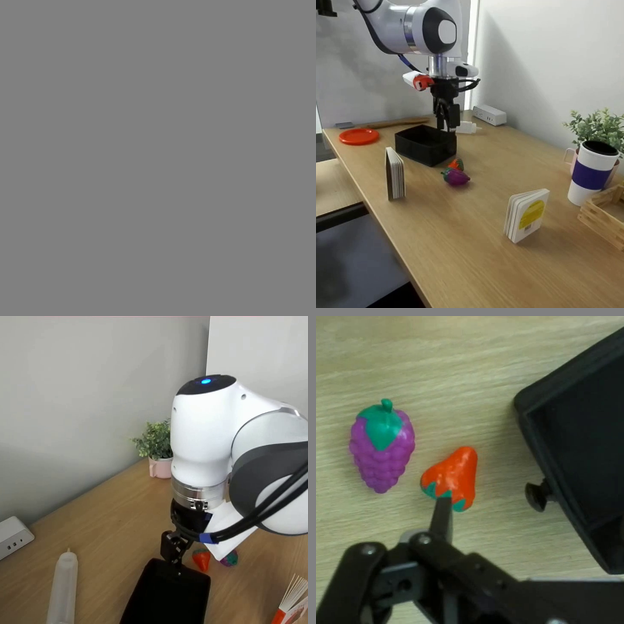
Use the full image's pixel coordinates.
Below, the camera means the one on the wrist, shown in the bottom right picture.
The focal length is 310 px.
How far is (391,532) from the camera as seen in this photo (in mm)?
296

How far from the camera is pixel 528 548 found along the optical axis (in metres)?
0.292

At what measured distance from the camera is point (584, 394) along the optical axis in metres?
0.235

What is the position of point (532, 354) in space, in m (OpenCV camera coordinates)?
(0.046, -0.084, 0.229)

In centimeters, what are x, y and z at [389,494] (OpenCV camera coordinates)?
(-7.1, 2.1, 28.0)

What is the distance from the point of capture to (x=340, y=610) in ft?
0.269

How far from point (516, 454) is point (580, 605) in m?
0.182

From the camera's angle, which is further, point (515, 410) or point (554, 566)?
point (554, 566)

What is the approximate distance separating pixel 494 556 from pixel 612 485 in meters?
0.125

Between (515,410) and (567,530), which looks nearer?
(515,410)

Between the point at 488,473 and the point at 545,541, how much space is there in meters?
0.086

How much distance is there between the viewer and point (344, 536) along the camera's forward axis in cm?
30.2

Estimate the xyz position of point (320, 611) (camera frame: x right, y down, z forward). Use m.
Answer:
(-0.039, 0.037, 0.082)

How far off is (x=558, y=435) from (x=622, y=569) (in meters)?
0.109

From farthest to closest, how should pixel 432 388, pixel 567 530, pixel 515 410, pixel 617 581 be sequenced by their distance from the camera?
1. pixel 567 530
2. pixel 432 388
3. pixel 515 410
4. pixel 617 581

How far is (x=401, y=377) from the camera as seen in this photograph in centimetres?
24.2

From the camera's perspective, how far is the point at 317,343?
237 mm

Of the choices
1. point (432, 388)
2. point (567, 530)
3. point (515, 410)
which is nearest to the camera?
point (515, 410)

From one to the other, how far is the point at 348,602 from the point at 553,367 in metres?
0.207

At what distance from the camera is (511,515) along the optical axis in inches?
11.06

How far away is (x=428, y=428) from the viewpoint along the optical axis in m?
0.256

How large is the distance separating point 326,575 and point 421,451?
0.170 metres
